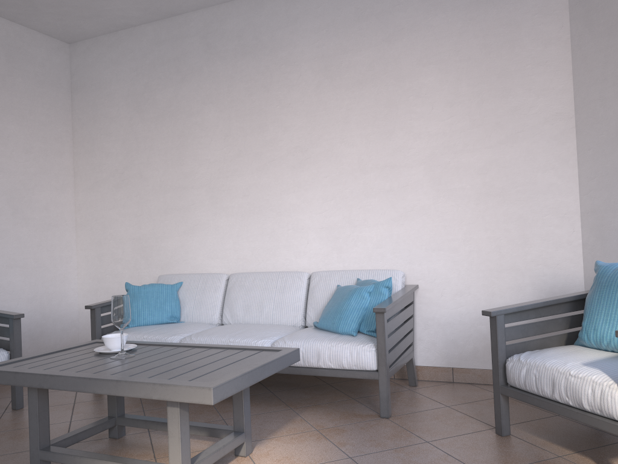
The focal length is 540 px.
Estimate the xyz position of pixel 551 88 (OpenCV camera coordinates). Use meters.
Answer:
(1.49, -0.88, 3.29)

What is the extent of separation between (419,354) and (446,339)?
22 centimetres

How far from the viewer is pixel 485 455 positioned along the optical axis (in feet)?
7.64

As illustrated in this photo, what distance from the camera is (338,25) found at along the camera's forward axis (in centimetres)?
387

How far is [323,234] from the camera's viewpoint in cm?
391

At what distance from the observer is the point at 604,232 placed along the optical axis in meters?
3.07

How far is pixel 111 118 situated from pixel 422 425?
3.66 m

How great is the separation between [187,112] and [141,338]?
1891mm

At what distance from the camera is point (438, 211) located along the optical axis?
357 centimetres

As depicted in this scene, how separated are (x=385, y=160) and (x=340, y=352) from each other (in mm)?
1428

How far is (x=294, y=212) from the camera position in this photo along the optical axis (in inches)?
158

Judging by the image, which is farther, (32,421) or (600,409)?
(32,421)

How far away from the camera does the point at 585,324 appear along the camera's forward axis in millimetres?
2489

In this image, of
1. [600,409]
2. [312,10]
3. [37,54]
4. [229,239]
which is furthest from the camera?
[37,54]

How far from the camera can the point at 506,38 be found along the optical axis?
3.40 metres

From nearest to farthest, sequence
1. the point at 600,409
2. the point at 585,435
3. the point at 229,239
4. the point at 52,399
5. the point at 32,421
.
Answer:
the point at 600,409, the point at 32,421, the point at 585,435, the point at 52,399, the point at 229,239

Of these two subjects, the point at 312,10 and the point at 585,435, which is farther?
the point at 312,10

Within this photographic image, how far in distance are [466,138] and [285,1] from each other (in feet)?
5.69

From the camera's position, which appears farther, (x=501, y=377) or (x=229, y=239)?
(x=229, y=239)

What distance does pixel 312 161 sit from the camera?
12.9 ft

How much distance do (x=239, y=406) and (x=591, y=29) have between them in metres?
2.86

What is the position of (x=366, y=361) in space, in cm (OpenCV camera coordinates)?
(31, 71, 292)

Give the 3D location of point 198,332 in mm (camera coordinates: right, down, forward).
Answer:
(-735, 670, 3571)
